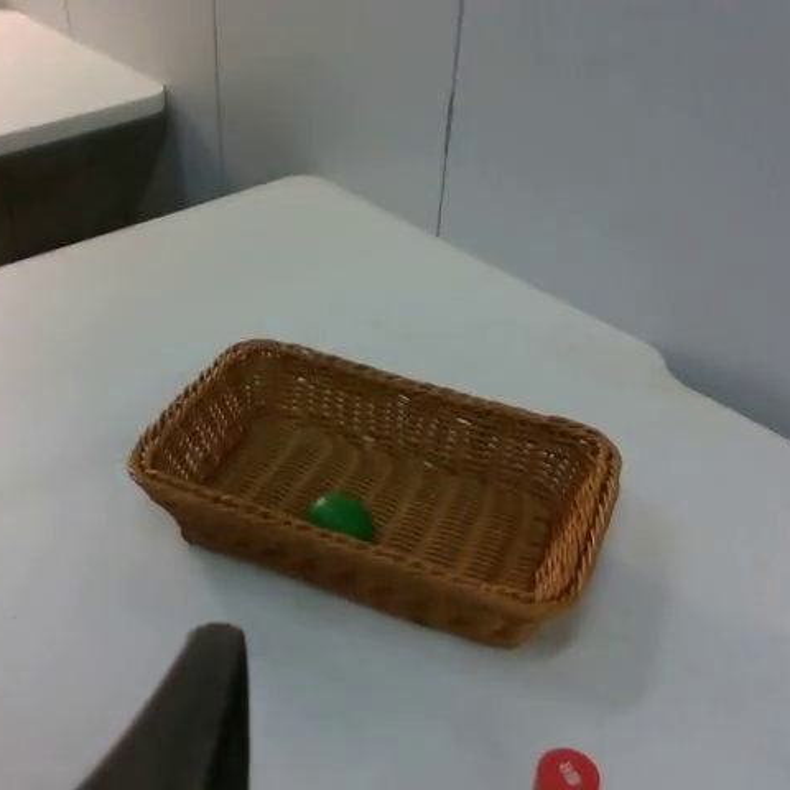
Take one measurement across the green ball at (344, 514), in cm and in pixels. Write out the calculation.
True size ≈ 4.1 cm
Opposite edges: (313, 505), (373, 523)
Size in the image = √((373 − 313)² + (523 − 505)²) = 63 px
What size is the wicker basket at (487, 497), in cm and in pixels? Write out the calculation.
True size ≈ 29.4 cm
Opposite edges: (155, 423), (598, 552)
Size in the image = √((598 − 155)² + (552 − 423)²) = 461 px
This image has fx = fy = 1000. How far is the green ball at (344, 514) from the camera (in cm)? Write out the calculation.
Distance from the camera = focal length × true size ÷ size in the image = 1000 × 4.1 ÷ 63 = 65.1 cm
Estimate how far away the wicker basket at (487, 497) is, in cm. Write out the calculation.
Distance from the camera = focal length × true size ÷ size in the image = 1000 × 29.4 ÷ 461 = 63.8 cm
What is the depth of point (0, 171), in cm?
148.0
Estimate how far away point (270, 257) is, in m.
1.011
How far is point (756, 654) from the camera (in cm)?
61.0
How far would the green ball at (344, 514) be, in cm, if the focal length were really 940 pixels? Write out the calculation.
Distance from the camera = focal length × true size ÷ size in the image = 940 × 4.1 ÷ 63 = 61.2 cm
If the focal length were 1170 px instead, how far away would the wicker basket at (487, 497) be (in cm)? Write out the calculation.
Distance from the camera = focal length × true size ÷ size in the image = 1170 × 29.4 ÷ 461 = 74.6 cm
